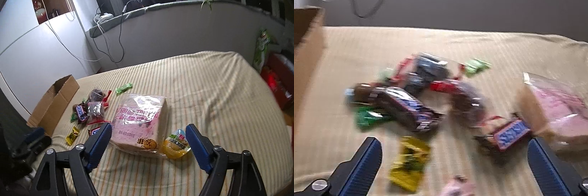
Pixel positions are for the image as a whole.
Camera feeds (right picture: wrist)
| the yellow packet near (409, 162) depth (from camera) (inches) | 7 |
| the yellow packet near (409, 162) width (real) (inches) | 1 |
